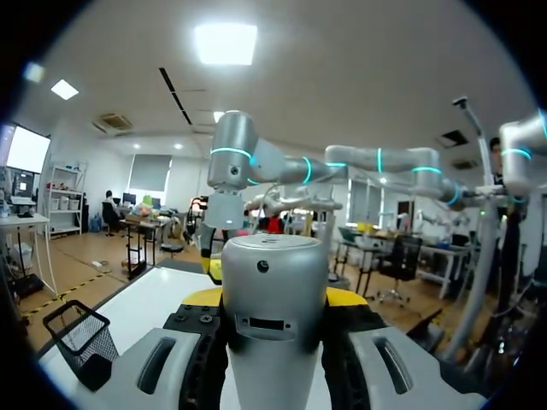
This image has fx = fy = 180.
(1) In this image, is the spot at (188, 161) over 8 m away from the camera? True or false?
Solution: false
(2) For this image, determine the depth of the spot at (301, 147). Answer in meters.
Solution: 4.11
(3) How far away does the spot at (349, 271) sit from the point where this was shot? Answer in meters.
Solution: 3.19
(4) Estimate, in the real 3D scene, the distance from the spot at (322, 115) to the spot at (301, 147). Answer in meters.
Solution: 1.51
(5) Now determine: the spot at (154, 210) or the spot at (347, 223), which is farther from the camera?
Solution: spot at (347, 223)
(6) Give the depth of the spot at (389, 153) relative to the camera. Answer in meters.
Solution: 0.58
(7) Give me the depth of the spot at (322, 115). Answer in meters.
Solution: 2.61
(8) dist the spot at (349, 271) to the spot at (347, 223)? Answer in meters.
Solution: 1.88
